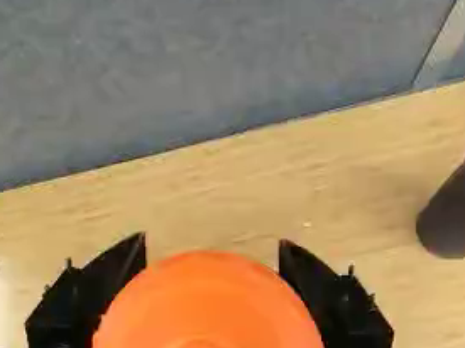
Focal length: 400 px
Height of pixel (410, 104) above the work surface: 0.0 in.
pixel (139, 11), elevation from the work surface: 8.9 in.
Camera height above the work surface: 19.8 in.
